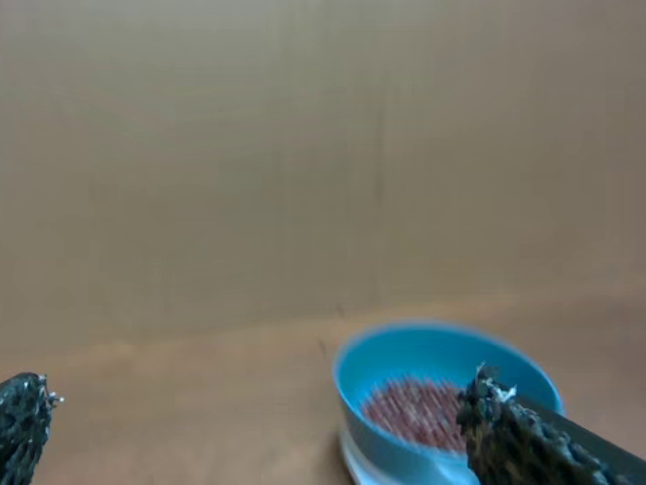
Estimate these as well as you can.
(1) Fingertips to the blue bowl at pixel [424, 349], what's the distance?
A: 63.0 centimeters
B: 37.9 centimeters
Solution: B
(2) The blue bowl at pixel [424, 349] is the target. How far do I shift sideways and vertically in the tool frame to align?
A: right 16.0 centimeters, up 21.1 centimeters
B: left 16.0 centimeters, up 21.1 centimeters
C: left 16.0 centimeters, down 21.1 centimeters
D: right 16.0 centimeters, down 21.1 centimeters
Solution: D
